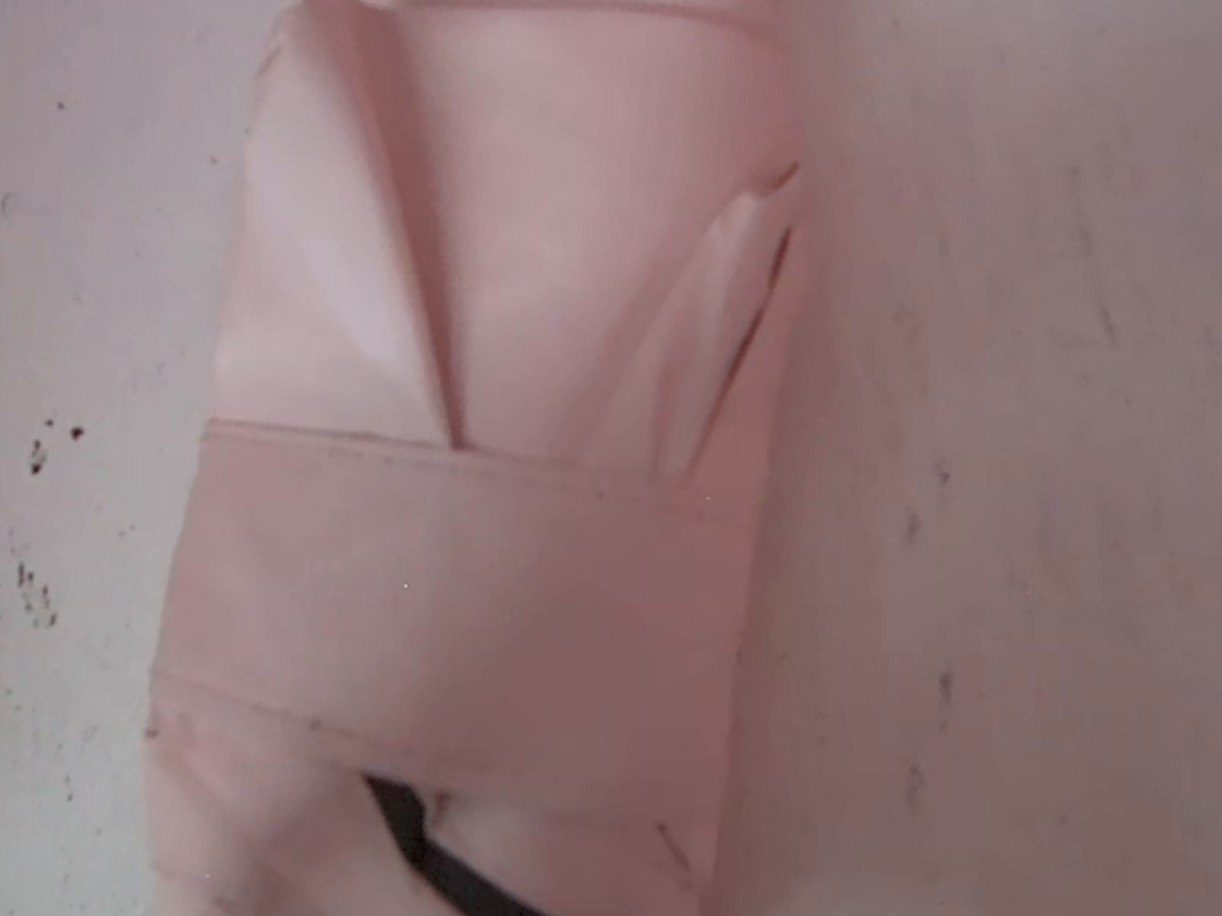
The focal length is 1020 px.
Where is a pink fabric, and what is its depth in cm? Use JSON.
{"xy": [461, 566], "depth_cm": 10.1}
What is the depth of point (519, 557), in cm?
10.0
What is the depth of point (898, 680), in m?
0.12
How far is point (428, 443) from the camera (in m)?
0.10
